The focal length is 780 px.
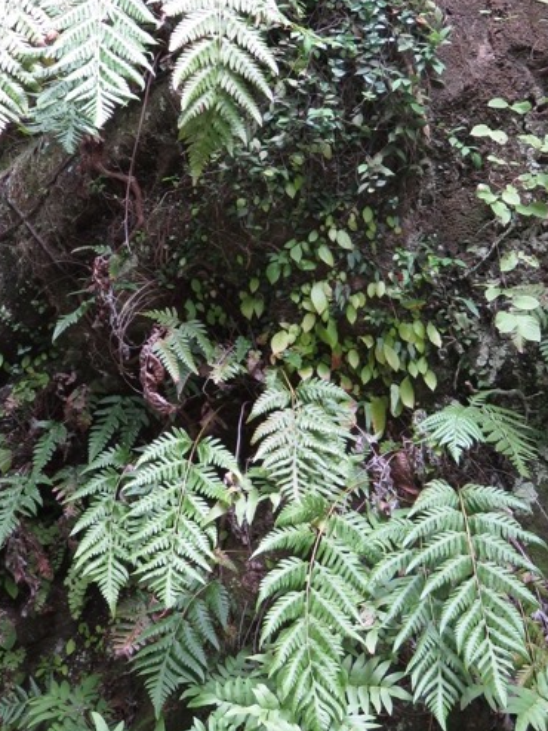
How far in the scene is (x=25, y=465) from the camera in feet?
12.6

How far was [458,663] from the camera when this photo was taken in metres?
2.67

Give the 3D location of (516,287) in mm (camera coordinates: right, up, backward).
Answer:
(1062, 343, -3429)

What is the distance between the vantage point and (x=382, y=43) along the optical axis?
10.9ft

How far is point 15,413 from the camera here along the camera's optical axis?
13.0ft

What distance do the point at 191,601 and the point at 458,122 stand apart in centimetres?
243

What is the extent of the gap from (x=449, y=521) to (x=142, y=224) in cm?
193

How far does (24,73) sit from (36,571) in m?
2.25

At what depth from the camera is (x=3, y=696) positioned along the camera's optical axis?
3.72m

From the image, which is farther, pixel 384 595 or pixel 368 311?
pixel 368 311

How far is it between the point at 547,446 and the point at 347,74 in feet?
6.13

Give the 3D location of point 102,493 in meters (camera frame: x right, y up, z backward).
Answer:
(-0.72, -0.53, -3.32)

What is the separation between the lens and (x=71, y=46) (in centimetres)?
285

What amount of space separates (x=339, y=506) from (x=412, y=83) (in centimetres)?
183

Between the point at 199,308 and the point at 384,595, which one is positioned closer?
the point at 384,595

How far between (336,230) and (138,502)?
144cm

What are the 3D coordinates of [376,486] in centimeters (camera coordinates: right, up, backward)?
(41, -47, -313)

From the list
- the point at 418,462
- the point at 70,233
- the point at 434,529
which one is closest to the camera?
the point at 434,529

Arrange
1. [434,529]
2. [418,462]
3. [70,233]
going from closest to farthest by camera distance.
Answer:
[434,529] < [418,462] < [70,233]

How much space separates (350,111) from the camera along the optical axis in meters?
3.39

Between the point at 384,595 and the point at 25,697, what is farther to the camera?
the point at 25,697

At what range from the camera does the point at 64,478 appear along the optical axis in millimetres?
3661

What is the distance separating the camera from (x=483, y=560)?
2744mm
